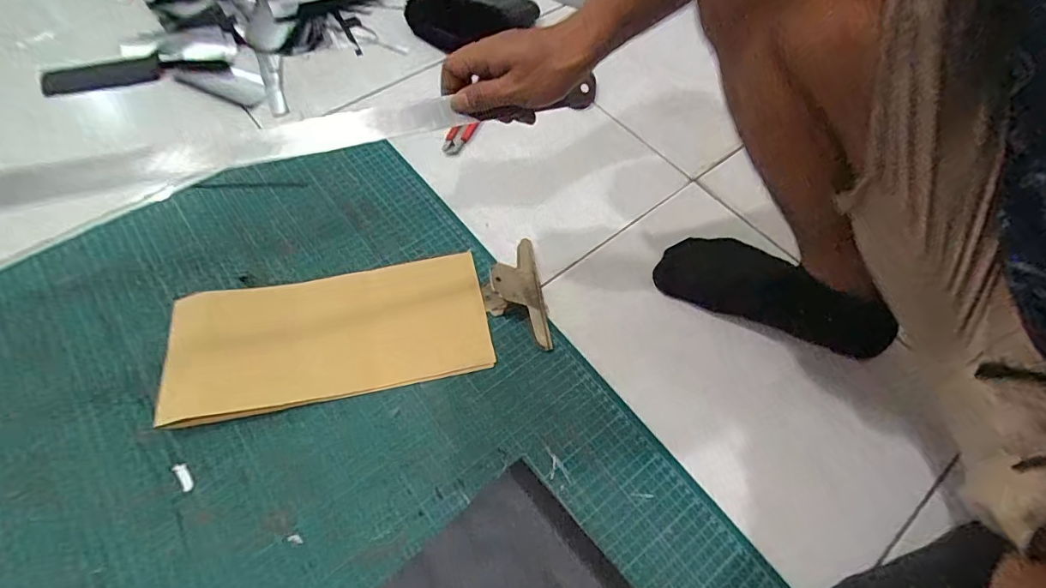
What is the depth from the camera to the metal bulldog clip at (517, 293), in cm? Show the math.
Opposite edges: (523, 238), (547, 350)
Actual size across the view ≈ 12.5 cm
Size in pixels = √((547 - 523)² + (350 - 238)²) = 115 px
Focal length ≈ 510 px
Depth = focal length · actual size / size in pixels = 510 · 12.5 / 115 = 55.4 cm
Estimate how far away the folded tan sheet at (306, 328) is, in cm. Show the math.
Opposite edges: (162, 368), (486, 312)
Actual size across the view ≈ 33.8 cm
Size in pixels = √((486 - 162)² + (368 - 312)²) = 329 px
Depth = focal length · actual size / size in pixels = 510 · 33.8 / 329 = 52.4 cm
